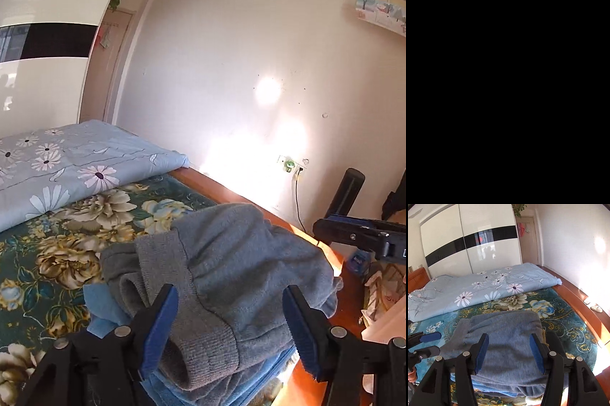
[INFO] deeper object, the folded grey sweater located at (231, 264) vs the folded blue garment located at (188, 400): the folded grey sweater
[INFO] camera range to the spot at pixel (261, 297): 165 mm
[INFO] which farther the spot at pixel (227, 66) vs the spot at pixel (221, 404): the spot at pixel (227, 66)
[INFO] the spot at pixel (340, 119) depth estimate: 1372 mm
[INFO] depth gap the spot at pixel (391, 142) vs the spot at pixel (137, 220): 531 mm
